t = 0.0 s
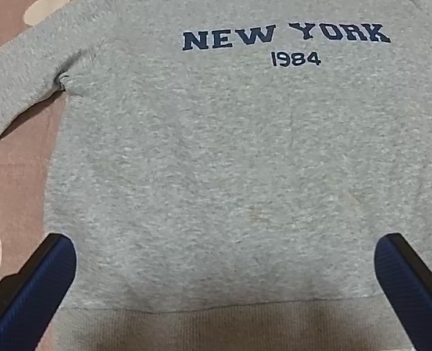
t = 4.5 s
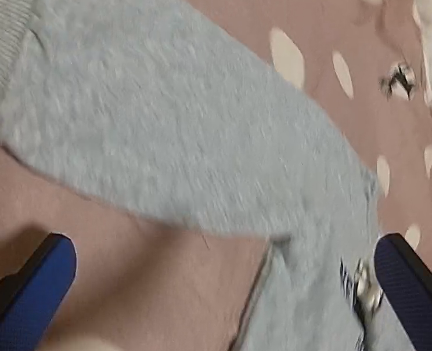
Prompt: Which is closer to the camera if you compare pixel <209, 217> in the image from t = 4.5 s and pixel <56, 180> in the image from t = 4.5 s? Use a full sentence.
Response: For pixel <209, 217> in the image from t = 4.5 s versus pixel <56, 180> in the image from t = 4.5 s, closer to the camera is pixel <56, 180> in the image from t = 4.5 s.

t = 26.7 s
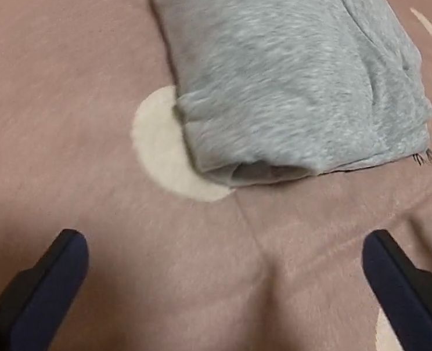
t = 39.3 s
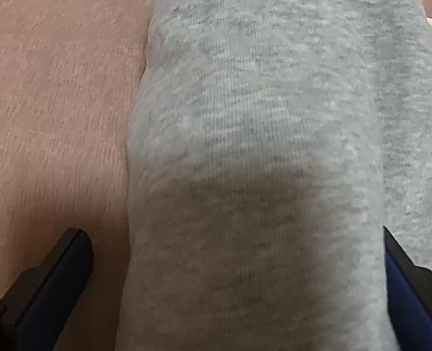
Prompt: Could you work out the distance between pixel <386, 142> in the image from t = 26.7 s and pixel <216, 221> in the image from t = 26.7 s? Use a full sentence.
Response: distance from pixel <386, 142> in the image from t = 26.7 s to pixel <216, 221> in the image from t = 26.7 s is roughly 14.5 centimetres

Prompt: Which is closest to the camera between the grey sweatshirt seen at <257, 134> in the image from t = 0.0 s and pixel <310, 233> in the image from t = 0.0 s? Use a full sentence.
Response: Of the grey sweatshirt seen at <257, 134> in the image from t = 0.0 s and pixel <310, 233> in the image from t = 0.0 s, the lower depth value goes to pixel <310, 233> in the image from t = 0.0 s.

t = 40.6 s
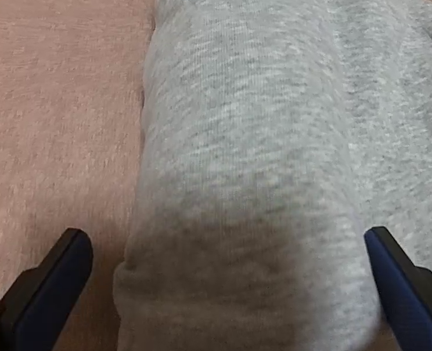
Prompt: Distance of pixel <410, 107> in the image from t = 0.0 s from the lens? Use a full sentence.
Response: The distance between the lens and pixel <410, 107> in the image from t = 0.0 s is 28.7 centimetres.

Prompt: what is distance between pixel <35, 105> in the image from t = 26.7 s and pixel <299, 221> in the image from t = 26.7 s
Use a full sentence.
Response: The segment joining pixel <35, 105> in the image from t = 26.7 s and pixel <299, 221> in the image from t = 26.7 s has a length of 14.7 centimetres.

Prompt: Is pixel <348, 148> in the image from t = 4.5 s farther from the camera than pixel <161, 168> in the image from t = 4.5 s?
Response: Yes.

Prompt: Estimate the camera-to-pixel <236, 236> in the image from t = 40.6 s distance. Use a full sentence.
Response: The distance between the lens and pixel <236, 236> in the image from t = 40.6 s is 8.7 centimetres.

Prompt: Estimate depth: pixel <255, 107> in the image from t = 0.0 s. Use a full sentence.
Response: The z-distance from the camera to pixel <255, 107> in the image from t = 0.0 s is 29.2 centimetres.

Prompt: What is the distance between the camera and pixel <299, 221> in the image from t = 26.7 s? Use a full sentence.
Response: The estimated depth of pixel <299, 221> in the image from t = 26.7 s from the camera is 18.5 centimetres.

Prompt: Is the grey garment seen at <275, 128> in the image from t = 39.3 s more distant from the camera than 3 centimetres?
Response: Yes.

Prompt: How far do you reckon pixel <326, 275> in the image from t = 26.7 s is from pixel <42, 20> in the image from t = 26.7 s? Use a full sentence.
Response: The actual distance between pixel <326, 275> in the image from t = 26.7 s and pixel <42, 20> in the image from t = 26.7 s is close to 21.4 centimetres.

